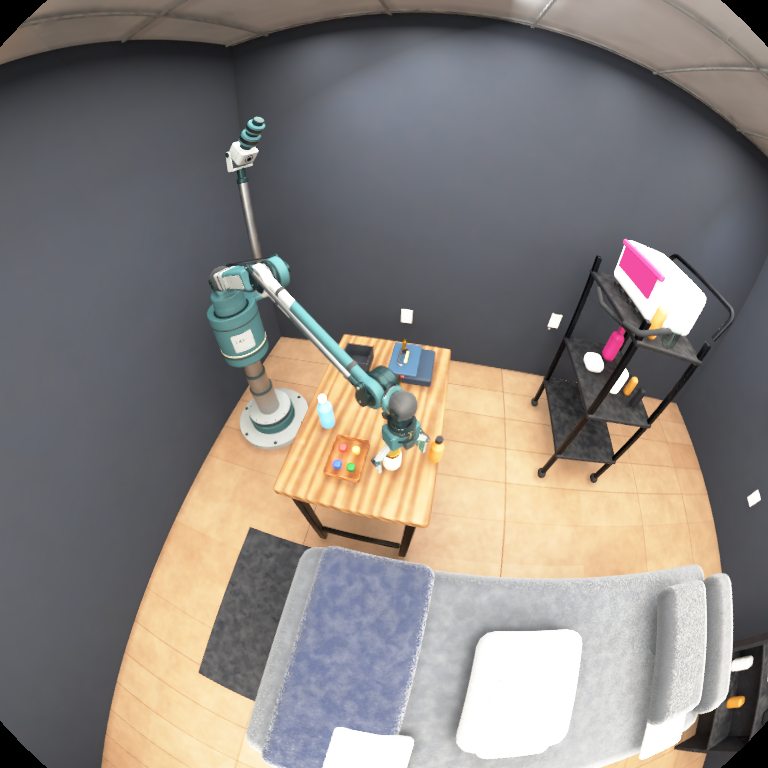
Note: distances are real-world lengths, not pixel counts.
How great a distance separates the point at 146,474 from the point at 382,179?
7.768 ft

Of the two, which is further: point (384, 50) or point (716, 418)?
point (716, 418)

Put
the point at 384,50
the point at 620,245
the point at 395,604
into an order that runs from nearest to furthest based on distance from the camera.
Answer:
the point at 395,604
the point at 384,50
the point at 620,245

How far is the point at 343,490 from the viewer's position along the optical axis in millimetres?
1081

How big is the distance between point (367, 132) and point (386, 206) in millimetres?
538

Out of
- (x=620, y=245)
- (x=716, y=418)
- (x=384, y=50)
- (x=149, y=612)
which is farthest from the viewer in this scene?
(x=716, y=418)

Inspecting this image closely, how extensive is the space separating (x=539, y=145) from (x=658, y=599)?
237.4 cm

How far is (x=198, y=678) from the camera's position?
0.954 metres

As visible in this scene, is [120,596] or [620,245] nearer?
[120,596]

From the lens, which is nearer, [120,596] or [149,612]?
[120,596]

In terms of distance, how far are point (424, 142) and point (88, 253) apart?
191.4cm

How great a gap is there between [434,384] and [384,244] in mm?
1201

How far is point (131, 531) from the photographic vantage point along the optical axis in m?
1.247

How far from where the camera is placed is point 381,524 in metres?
1.742

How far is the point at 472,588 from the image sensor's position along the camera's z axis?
2.926 ft

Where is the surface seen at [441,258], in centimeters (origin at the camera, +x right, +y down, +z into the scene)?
(40.9, -89.3, 204.3)

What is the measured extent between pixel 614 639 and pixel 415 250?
247.6cm

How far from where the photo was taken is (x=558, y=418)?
1889 millimetres

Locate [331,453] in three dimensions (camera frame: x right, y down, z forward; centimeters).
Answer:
(-20.6, 27.3, 117.5)

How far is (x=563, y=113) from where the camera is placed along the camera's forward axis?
1.082 metres

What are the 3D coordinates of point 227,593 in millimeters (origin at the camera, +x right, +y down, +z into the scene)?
(-930, 1244, 1367)

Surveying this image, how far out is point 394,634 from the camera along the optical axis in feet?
2.489

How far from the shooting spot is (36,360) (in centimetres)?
67.5
